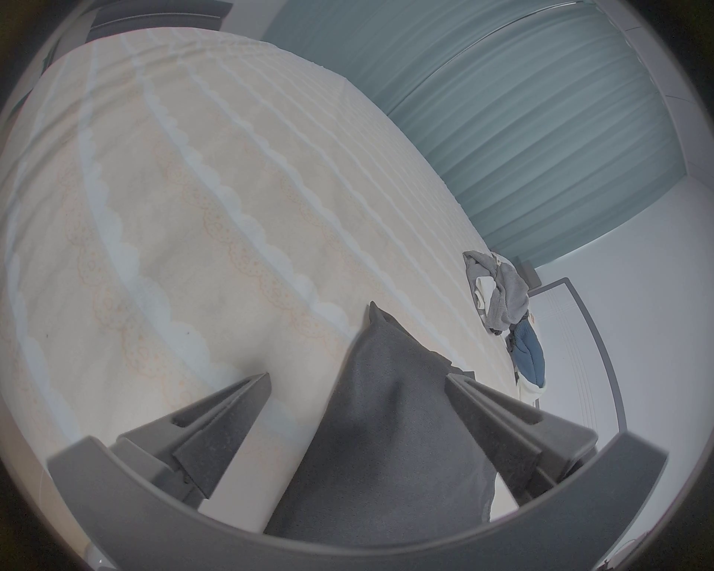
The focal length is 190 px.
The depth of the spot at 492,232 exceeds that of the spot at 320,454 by 48.4in.
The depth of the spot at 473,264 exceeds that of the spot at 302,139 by 9.9in.
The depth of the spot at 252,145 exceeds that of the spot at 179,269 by 2.6in.
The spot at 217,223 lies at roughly 4.2in from the camera.
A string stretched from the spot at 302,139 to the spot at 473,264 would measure 18.5in.
